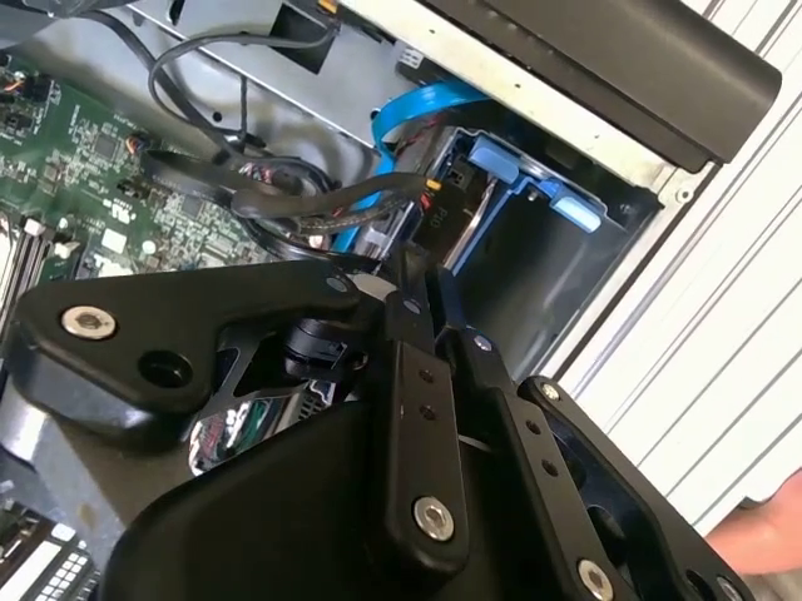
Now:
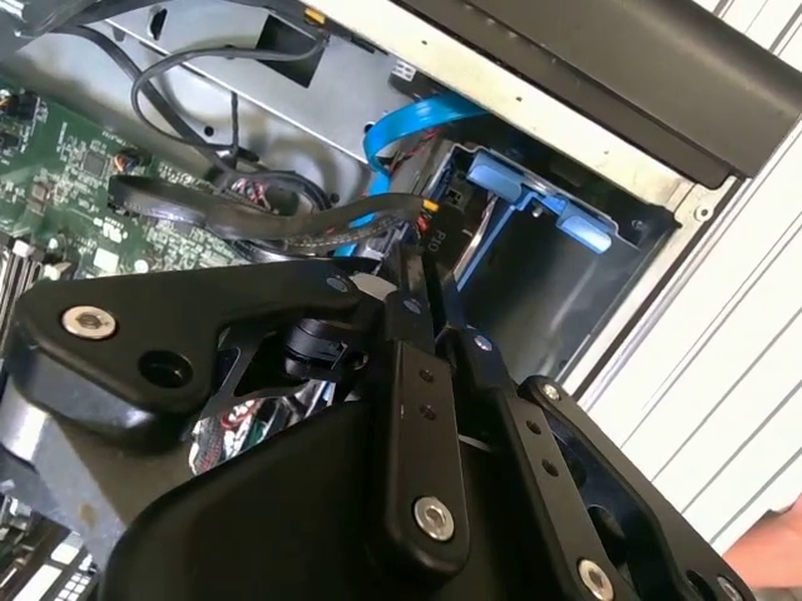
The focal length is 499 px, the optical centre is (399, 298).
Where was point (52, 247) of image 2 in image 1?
[61, 226]
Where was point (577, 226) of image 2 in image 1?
[569, 205]
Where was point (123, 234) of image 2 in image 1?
[131, 216]
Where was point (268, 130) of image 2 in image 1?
[275, 117]
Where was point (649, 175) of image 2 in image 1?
[636, 159]
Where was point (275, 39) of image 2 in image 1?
[287, 27]
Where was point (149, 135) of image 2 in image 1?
[160, 119]
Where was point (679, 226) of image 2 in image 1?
[662, 207]
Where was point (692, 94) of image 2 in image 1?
[675, 85]
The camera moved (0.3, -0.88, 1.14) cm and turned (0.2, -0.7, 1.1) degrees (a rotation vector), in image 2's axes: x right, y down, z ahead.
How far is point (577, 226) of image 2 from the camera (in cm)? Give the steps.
Match in image 1: (569, 205)
Lens distortion: small
Without the rotation = (569, 205) rotated by (-0.2, 0.7, -1.1) degrees = (574, 203)
Shift in y = 203 - 226 = -23 px
Pixels from centre = 203 - 298 = -95 px
Depth = (focal length × move down - pixels from centre × move ahead) / shift = (499 × (-0.88) - (-95) × 1.14) / (-23) = (-439.12 - (-108.3)) / (-23) = -330.82 / (-23) = 14.4 cm
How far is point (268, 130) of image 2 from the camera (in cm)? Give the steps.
Match in image 1: (275, 117)
Lens distortion: small
Without the rotation = (275, 117) rotated by (-0.2, 0.7, -1.1) degrees = (278, 122)
Shift in x = 278 - 268 = 10 px
Pixels from centre = 278 - 399 = -121 px
Depth = (focal length × move right - pixels from centre × move ahead) / shift = (499 × 0.3 - (-121) × 1.14) / 10 = (149.7 - (-137.94)) / 10 = 287.64 / 10 = 28.8 cm
